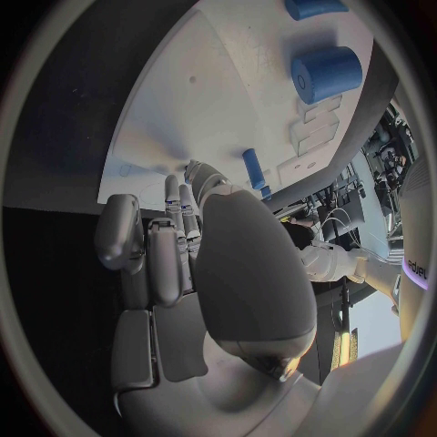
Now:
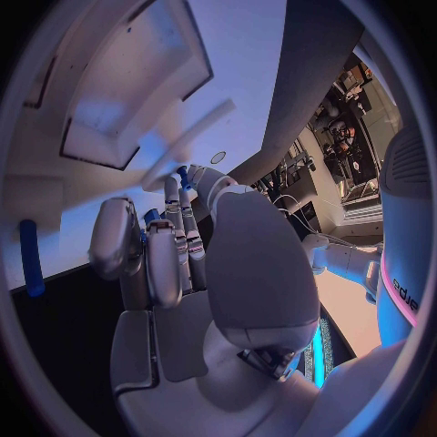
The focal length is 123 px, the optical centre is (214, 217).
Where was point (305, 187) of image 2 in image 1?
[354, 211]
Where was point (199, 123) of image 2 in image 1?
[315, 147]
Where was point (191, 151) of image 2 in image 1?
[306, 158]
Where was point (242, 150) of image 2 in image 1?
[319, 164]
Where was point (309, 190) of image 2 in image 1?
[357, 216]
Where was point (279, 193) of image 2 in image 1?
[330, 209]
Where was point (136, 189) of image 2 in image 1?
[275, 168]
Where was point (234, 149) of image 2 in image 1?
[317, 163]
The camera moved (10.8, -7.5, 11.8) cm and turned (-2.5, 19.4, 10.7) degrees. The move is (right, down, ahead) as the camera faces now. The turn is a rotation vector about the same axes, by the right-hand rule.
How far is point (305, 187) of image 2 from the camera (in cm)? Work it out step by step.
Match in image 1: (354, 211)
Lens distortion: too large to triangulate
Estimated depth ≈ 116.6 cm
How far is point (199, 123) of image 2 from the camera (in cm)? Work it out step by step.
Match in image 1: (315, 147)
Lens distortion: too large to triangulate
Estimated depth ≈ 9.0 cm
